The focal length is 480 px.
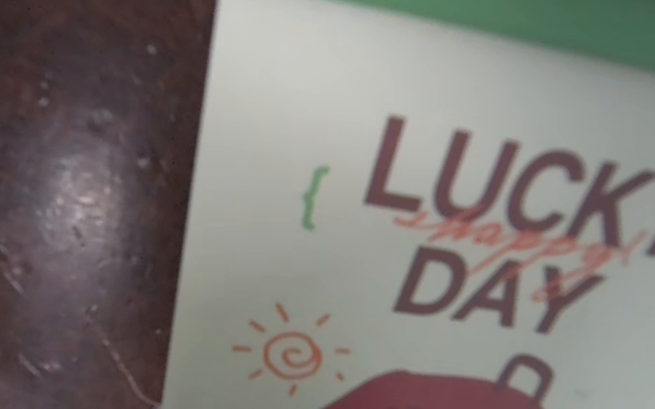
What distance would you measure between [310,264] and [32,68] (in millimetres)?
48

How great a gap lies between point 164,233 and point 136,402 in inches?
1.44

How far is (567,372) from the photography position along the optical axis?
8.4 centimetres

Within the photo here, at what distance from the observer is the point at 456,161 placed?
0.07m

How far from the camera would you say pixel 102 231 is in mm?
76

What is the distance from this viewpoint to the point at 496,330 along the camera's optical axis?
7.8cm

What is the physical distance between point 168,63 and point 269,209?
25mm

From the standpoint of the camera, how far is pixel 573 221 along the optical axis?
0.239 feet

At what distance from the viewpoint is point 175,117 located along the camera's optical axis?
0.07 m

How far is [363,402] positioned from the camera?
0.263 feet

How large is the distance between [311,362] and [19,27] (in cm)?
6.3

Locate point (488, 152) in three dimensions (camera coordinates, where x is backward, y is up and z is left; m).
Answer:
(-0.067, 0.006, -0.020)

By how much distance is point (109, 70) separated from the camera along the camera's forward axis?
68 mm

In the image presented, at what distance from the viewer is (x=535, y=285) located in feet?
0.25

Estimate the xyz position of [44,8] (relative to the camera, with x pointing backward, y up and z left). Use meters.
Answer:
(-0.063, 0.025, 0.039)

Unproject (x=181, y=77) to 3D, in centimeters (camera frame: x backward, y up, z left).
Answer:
(-7.0, 1.7, 2.2)

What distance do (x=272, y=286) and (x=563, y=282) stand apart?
0.04 metres
